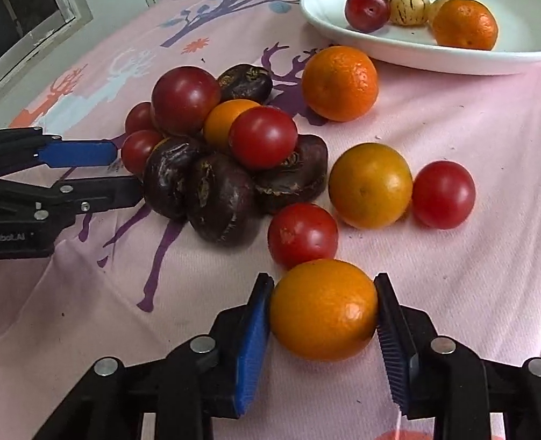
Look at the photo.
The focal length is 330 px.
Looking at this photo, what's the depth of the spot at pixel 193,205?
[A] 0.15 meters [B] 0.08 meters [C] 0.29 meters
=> [A]
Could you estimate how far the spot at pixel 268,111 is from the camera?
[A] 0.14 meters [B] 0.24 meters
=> [A]
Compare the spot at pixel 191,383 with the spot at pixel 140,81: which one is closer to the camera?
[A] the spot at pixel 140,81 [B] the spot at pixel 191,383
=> [B]
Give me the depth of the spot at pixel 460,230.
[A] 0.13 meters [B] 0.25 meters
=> [A]
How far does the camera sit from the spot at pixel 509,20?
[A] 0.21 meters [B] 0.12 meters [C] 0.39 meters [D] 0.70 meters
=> [A]
